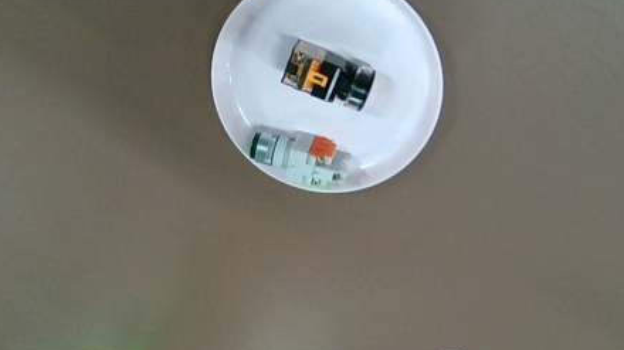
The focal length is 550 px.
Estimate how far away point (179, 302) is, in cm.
58.4
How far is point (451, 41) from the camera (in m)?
0.417
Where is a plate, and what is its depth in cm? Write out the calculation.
Position in the image: (335, 9)
Edges: (212, 80), (441, 80)
Size in the image = 441 - 212 = 229 px
Actual size ≈ 18.2 cm
Distance = focal length · actual size / size in the image = 550 · 18.2 / 229 = 43.7 cm
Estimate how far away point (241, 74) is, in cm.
44.7
